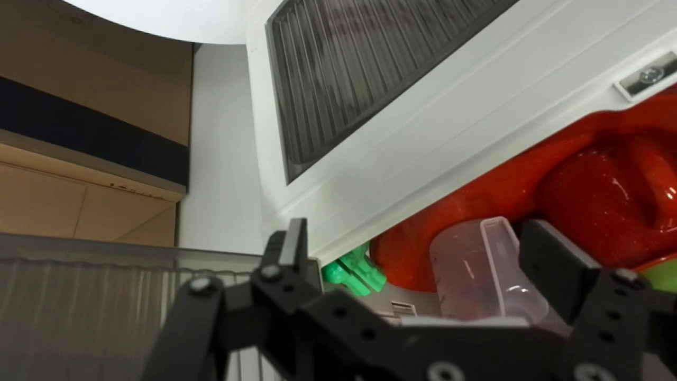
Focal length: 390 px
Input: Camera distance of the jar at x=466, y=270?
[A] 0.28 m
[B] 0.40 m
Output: A
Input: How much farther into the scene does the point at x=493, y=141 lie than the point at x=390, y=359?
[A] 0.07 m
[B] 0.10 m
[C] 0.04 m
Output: B
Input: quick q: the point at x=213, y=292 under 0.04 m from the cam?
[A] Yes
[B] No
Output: B
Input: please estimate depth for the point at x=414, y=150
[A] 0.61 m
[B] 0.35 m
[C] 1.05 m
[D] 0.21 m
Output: D
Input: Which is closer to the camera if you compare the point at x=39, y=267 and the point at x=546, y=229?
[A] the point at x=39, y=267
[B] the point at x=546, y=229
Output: B
